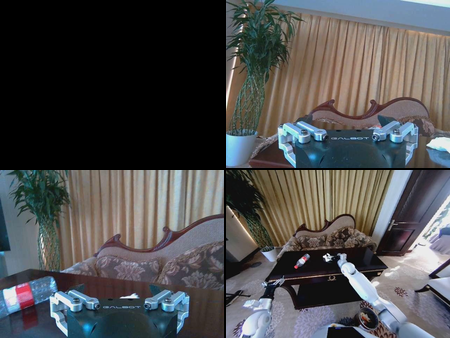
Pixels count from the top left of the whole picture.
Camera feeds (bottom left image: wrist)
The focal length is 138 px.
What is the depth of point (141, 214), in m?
2.052
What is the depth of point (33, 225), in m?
2.623
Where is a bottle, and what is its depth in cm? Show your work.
Position in the image: (25, 296)
Endpoints: (21, 284), (30, 305)
Size in the image = sqrt((30 - 21)^2 + (305 - 284)^2) = 23 px
Real size: about 5.9 cm
Depth = focal length * real size / size in the image = 138 * 5.9 / 23 = 35.4 cm
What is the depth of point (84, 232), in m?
2.456
